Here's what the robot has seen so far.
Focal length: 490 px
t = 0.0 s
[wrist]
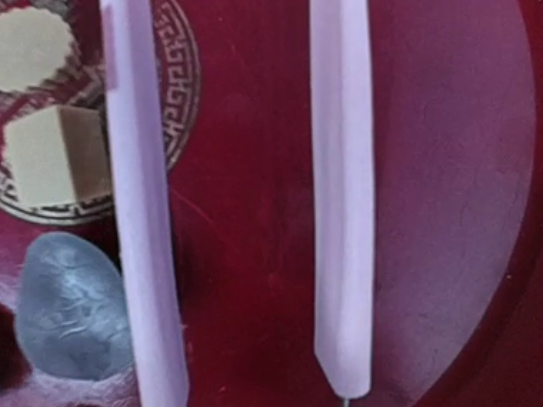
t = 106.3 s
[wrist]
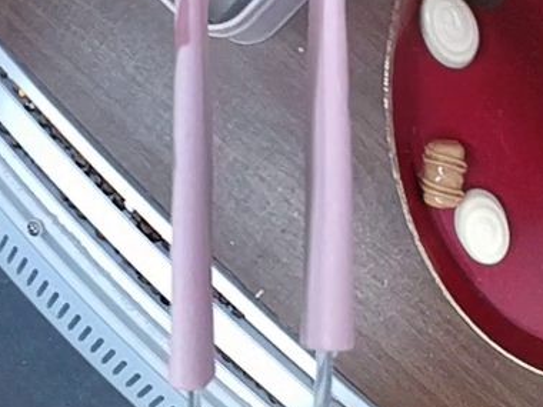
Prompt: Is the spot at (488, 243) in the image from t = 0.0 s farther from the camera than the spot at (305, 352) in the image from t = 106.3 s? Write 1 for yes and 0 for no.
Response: 0

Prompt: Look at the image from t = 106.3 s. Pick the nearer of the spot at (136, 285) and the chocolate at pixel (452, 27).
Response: The chocolate at pixel (452, 27)

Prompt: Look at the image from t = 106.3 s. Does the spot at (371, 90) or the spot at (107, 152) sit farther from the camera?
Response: The spot at (107, 152)

